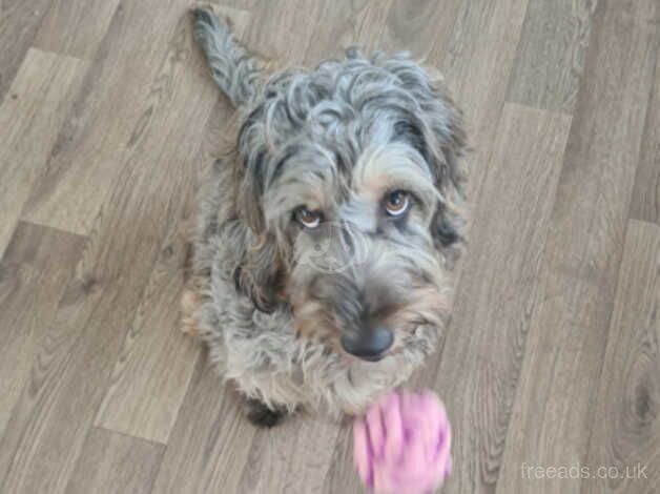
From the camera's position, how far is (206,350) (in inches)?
98.4

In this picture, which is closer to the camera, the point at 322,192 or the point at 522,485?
the point at 322,192

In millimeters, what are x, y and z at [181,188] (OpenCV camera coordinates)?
(-513, -201, 2689)

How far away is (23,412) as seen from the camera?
245cm

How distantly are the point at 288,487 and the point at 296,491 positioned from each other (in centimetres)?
3

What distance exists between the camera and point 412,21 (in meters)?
2.90

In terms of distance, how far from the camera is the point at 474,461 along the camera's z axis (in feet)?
7.75

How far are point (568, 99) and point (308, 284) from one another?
4.96 feet

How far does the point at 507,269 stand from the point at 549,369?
0.35 metres

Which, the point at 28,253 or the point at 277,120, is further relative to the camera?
the point at 28,253

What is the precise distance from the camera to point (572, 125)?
2.75m

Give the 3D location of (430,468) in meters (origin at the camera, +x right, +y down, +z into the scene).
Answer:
(0.25, 0.55, 1.94)

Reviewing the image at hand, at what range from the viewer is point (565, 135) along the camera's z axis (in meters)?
2.74

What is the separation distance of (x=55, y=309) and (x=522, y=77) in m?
1.81

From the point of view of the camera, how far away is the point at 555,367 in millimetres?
2463

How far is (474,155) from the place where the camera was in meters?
2.69

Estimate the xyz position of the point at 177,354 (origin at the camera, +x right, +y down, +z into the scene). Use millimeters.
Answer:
(-491, 346, 2502)

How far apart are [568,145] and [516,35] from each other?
0.48 metres

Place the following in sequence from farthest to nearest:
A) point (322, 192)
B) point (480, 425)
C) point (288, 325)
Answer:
point (480, 425)
point (288, 325)
point (322, 192)

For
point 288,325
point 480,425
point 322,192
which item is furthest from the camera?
point 480,425

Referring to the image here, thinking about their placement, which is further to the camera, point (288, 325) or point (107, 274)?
point (107, 274)

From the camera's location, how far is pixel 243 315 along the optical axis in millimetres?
2049

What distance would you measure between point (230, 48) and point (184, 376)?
3.62ft
